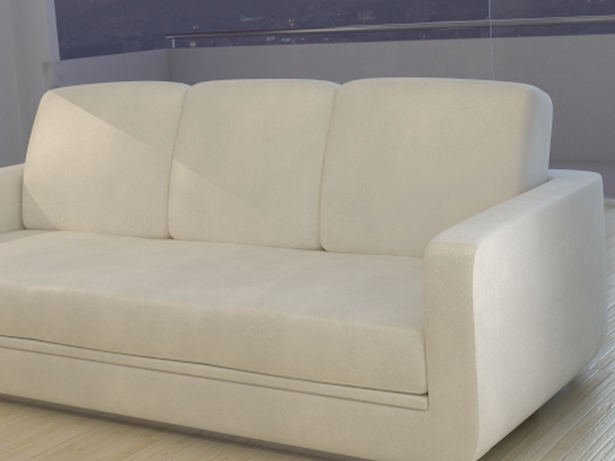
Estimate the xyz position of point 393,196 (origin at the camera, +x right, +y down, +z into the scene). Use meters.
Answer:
(0.24, -0.09, 3.22)

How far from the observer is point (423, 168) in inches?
125

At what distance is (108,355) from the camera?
3165mm

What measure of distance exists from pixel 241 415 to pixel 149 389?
0.30 metres

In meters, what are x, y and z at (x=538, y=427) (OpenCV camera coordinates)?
(0.58, 0.49, 2.94)

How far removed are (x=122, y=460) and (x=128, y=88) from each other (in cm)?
138

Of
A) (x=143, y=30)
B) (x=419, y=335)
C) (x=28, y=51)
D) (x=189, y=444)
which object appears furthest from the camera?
(x=143, y=30)

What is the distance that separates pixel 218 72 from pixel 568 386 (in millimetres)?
5406

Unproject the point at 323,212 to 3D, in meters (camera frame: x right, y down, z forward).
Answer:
(0.05, -0.05, 3.38)

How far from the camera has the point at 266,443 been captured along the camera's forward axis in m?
2.95

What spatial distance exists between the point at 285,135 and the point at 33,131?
1.07 meters

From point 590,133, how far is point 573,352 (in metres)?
2.79

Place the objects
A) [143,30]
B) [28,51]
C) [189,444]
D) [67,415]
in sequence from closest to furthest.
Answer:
1. [189,444]
2. [67,415]
3. [28,51]
4. [143,30]

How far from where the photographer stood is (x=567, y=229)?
9.56ft

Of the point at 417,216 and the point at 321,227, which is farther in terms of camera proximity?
the point at 321,227

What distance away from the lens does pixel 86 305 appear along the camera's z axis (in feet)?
10.4

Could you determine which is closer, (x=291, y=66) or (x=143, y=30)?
(x=291, y=66)

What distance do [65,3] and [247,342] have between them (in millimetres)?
8460

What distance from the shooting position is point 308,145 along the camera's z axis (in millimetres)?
3423

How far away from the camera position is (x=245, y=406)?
2928 mm

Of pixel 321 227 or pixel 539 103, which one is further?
pixel 321 227

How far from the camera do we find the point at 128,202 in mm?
3780

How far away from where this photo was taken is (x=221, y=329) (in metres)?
2.91
